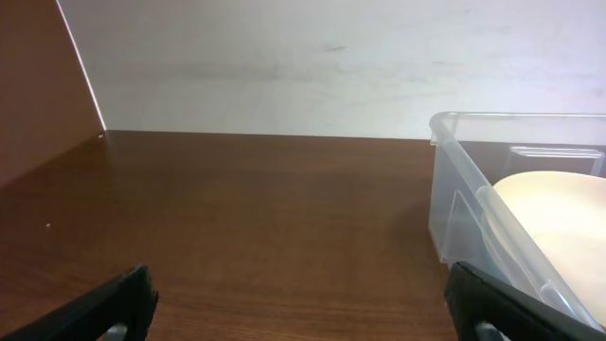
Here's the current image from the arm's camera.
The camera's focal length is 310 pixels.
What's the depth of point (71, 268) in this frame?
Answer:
Approximately 34.0 centimetres.
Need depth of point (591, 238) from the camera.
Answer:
Approximately 30.1 centimetres.
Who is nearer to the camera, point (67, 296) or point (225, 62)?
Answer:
Point (67, 296).
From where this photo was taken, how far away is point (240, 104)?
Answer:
Approximately 63.2 centimetres.
